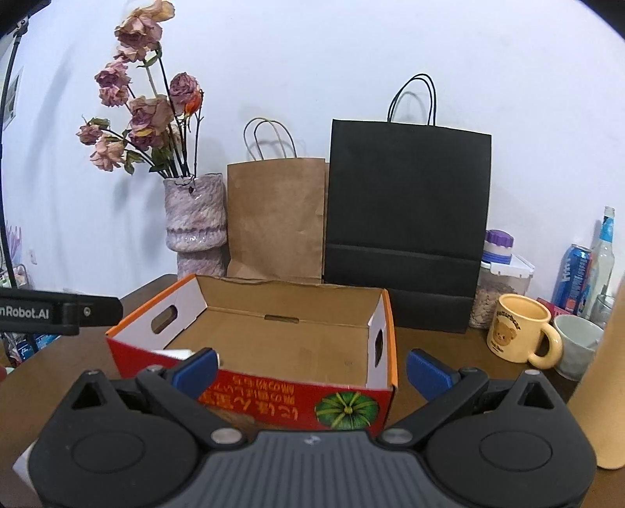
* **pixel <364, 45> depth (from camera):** 41.5 centimetres
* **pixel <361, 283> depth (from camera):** 46.8 centimetres
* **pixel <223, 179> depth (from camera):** 58.3 centimetres
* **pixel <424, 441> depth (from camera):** 5.6 centimetres
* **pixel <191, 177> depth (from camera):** 48.1 centimetres
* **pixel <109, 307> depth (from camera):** 15.2 centimetres
